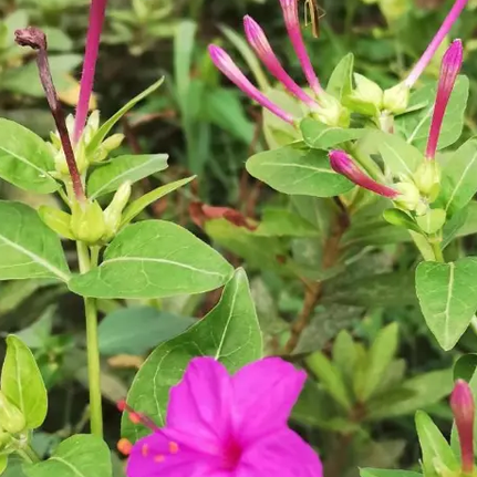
Along the viewing direction, how far away is the green leaf near <194, 342>? Report lengths in inches. -> 8.7
I'd like to know the distance between the green leaf near <194, 342> and the elongated flower tube near <444, 94>. Report lengths in inches. -> 2.5
What's the depth to the green stem near <96, 432>? Report lengths in inches. -> 8.8
